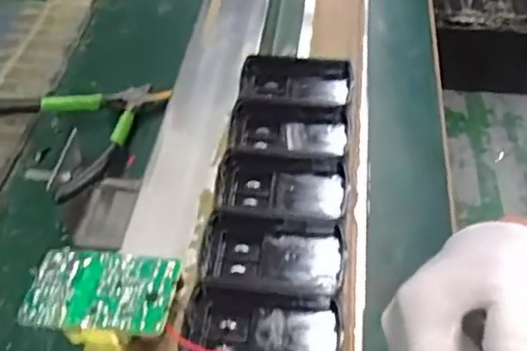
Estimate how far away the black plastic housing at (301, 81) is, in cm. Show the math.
Endpoints: (240, 78), (350, 85)
True size ≈ 7.0 cm
Size in the image = √((350 - 240)² + (85 - 78)²) = 110 px
Focal length ≈ 620 px
Distance = focal length × true size / size in the image = 620 × 7.0 / 110 = 39.5 cm
